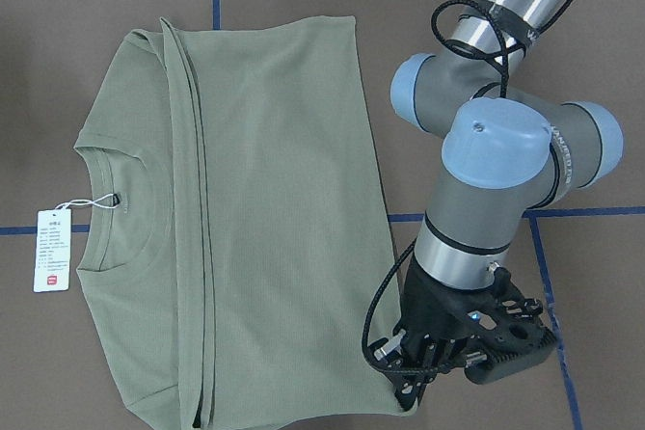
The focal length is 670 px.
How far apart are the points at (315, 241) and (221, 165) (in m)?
0.15
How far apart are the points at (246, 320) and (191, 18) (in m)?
0.43
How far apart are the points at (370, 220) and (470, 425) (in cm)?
25.5
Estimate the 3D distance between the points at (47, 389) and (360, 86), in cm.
54.1
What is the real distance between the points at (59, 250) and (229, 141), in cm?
25.0
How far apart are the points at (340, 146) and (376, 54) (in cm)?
16.5
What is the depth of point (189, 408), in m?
0.73
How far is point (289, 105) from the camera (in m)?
0.88
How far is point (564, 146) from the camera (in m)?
0.55
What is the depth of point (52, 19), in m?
0.95
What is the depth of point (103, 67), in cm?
91.8
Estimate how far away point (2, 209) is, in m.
0.83
